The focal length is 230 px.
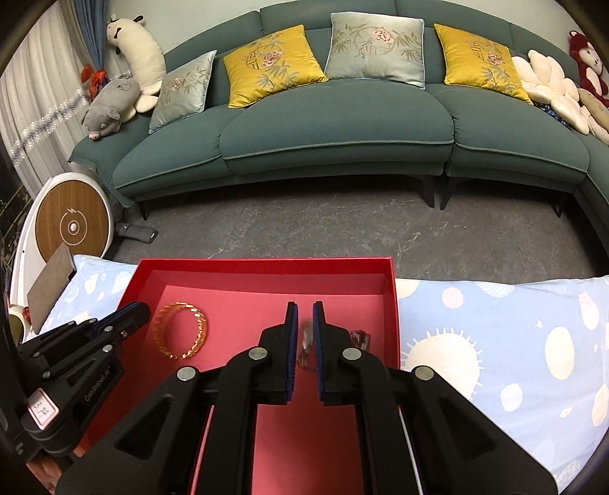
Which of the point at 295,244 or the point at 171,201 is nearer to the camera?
the point at 295,244

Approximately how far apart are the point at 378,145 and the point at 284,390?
0.615 metres

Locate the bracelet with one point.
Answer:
(180, 335)

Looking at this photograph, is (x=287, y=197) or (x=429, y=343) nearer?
(x=429, y=343)

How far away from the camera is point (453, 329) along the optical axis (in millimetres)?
147

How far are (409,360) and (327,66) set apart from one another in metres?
1.058

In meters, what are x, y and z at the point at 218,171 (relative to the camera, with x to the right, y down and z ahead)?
(-0.293, -0.255, 0.726)

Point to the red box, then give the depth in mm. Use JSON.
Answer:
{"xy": [266, 263], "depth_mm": 174}

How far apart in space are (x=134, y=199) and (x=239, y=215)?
23.67 inches

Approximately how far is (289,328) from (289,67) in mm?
995

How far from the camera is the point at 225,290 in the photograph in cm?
21.6

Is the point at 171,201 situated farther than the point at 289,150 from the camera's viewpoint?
Yes

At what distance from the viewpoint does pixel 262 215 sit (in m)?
0.912

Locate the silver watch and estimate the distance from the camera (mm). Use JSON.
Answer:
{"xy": [306, 343], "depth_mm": 170}

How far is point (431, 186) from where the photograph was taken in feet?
2.345

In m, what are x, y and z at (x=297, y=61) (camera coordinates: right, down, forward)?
(-0.029, -0.763, 0.740)

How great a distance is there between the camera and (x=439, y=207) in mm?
754

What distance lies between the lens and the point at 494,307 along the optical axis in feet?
0.480

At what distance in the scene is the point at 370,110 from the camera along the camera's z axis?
54.0 centimetres

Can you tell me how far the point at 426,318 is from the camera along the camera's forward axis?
0.161 m
